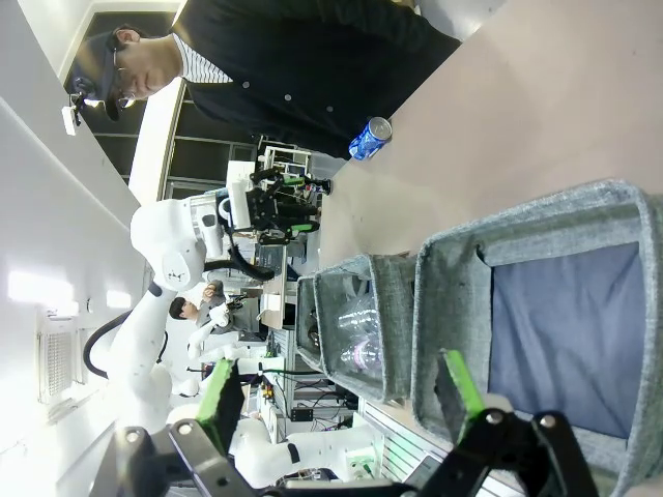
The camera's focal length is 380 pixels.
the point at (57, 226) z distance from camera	2528 mm
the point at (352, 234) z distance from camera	934 mm
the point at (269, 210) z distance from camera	691 mm
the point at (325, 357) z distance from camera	752 mm
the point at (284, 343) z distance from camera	2496 mm
